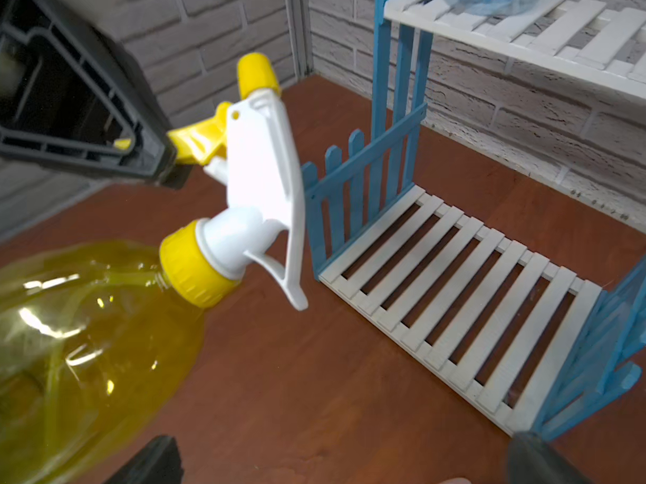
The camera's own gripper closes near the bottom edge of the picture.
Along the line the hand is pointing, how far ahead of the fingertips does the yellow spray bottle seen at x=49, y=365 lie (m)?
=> 0.031
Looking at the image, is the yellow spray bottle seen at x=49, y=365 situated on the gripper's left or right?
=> left
